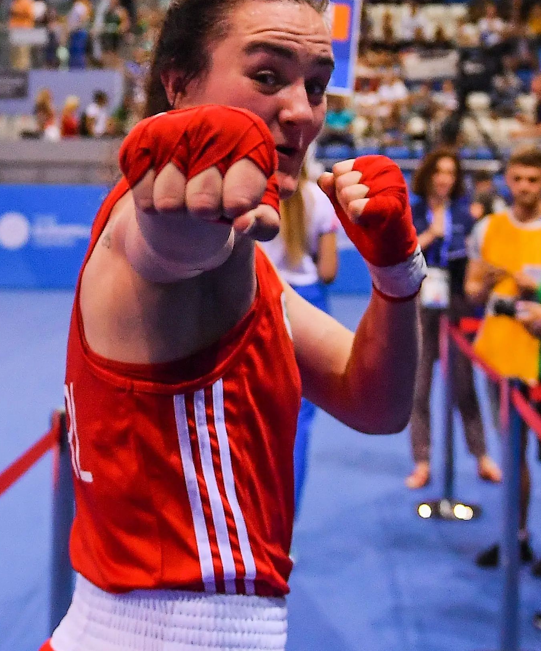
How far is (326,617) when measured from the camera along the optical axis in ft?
11.5

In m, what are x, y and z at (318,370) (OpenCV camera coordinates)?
(0.07, 0.07, 1.45)

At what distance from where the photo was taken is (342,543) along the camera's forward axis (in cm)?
426

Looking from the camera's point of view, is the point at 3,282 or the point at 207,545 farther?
the point at 3,282

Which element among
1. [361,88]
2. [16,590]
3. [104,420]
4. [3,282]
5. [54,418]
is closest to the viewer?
[104,420]

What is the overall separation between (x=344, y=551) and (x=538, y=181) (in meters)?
1.89

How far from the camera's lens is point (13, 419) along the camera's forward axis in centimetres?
621

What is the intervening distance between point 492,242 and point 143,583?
349cm

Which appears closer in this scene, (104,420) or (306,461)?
(104,420)

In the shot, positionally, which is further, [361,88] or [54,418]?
[361,88]

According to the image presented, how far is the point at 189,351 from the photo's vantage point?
3.45ft

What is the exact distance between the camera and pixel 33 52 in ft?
57.2

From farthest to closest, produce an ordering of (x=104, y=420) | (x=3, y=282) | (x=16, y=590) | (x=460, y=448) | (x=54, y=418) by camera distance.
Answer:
(x=3, y=282) > (x=460, y=448) > (x=16, y=590) > (x=54, y=418) > (x=104, y=420)

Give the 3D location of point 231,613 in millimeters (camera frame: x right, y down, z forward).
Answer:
(-47, 350, 1136)

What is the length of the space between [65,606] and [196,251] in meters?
1.84

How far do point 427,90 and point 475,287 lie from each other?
11.0 metres

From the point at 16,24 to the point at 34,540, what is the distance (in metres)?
15.8

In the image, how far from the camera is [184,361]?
1.05 metres

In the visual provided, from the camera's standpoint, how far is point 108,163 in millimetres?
1540

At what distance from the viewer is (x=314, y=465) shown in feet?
18.3

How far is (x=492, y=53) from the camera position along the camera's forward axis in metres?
14.3

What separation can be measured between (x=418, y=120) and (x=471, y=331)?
33.7ft

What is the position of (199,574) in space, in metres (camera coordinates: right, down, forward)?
(-0.08, 0.30, 1.11)
